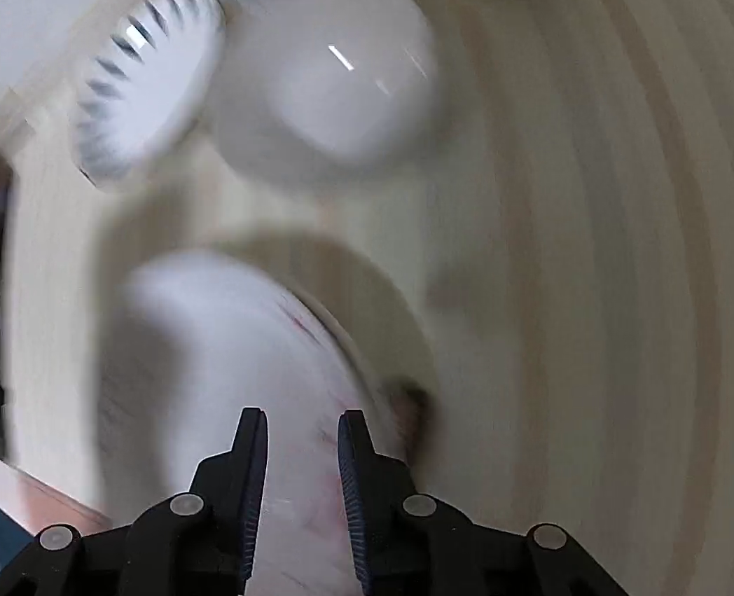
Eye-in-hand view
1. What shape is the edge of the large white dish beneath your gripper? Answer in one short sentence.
Its edge is curved and rounded.
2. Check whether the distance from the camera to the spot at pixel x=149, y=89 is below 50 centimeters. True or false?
True.
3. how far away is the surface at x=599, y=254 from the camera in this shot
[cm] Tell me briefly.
It's roughly 16.6 centimeters from the lens.
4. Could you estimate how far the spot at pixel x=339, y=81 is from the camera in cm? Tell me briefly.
Roughly 22.3 centimeters.
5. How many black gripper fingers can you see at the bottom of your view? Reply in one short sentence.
I can see two black gripper fingers.
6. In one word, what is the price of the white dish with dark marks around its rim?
Unknown
